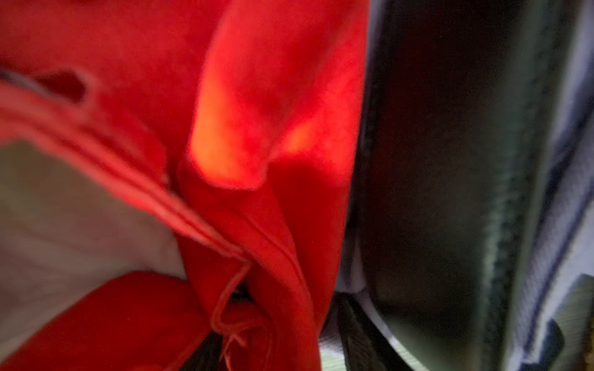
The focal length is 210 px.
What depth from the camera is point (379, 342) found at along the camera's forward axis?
2.61 inches

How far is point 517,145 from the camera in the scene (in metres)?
0.052

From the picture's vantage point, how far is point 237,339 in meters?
0.082

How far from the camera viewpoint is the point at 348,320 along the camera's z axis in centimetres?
8.5

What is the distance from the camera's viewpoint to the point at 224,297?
2.97 inches

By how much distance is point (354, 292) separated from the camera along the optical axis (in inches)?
3.87

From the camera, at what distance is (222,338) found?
7.0 centimetres
